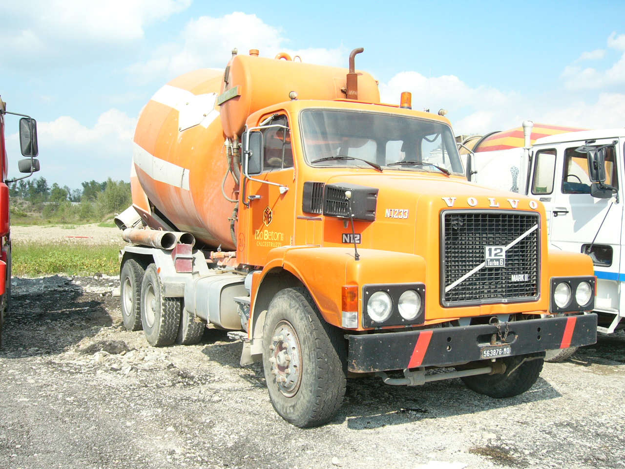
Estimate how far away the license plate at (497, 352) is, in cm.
456.7
